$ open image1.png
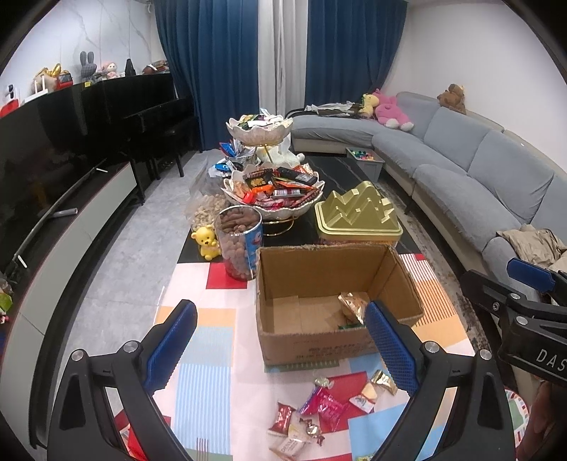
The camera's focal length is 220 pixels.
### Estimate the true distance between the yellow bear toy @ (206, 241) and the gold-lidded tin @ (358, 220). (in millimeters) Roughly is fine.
Looks like 352mm.

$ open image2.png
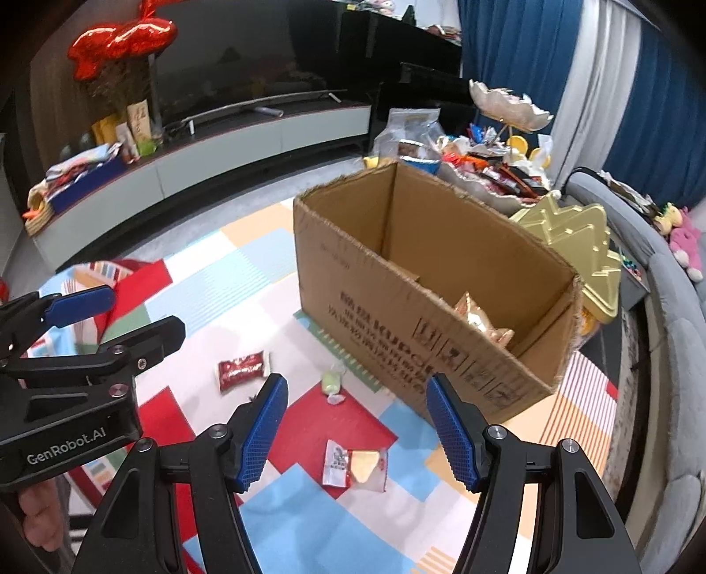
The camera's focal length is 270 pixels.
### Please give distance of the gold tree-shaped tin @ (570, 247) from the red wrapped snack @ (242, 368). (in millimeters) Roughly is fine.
It's about 411mm.

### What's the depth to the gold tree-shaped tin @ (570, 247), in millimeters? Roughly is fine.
About 266mm.

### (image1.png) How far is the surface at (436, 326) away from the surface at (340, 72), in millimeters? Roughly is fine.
approx 2735mm

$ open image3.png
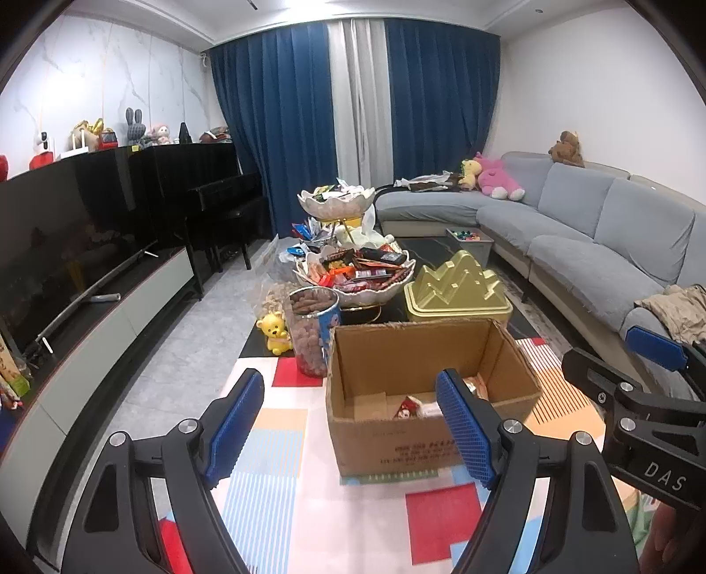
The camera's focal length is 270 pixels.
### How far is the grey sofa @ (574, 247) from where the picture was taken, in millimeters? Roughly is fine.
The grey sofa @ (574, 247) sits about 929mm away.

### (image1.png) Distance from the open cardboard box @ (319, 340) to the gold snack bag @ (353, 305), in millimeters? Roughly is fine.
136mm or so.

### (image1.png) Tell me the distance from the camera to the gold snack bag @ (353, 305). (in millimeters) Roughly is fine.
Maybe 363mm.

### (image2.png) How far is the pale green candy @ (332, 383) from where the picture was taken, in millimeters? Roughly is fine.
The depth is 259mm.

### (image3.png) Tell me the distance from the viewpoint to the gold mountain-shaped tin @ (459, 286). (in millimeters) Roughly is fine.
It's 452mm away.

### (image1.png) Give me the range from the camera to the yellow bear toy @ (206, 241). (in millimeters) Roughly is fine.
499mm from the camera.

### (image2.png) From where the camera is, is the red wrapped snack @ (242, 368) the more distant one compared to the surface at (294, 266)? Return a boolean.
false

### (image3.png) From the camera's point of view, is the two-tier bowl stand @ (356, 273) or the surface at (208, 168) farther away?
The more distant is the surface at (208, 168).

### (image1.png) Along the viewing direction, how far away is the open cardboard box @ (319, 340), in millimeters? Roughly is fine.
Depth: 254mm.

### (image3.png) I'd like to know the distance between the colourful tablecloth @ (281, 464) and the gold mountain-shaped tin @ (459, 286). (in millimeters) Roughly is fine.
I get 409mm.

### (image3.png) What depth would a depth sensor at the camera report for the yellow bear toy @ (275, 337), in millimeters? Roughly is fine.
Estimated at 536mm.

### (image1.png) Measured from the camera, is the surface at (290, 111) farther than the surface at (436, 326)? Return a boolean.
true

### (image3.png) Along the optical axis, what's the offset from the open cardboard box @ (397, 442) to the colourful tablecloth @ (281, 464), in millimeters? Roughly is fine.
Something like 80mm.

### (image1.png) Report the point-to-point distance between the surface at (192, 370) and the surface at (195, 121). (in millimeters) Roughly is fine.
Roughly 2557mm in a straight line.

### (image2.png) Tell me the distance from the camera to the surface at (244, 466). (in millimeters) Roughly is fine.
Around 66mm.

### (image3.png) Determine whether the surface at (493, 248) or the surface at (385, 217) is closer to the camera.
That's the surface at (493, 248).

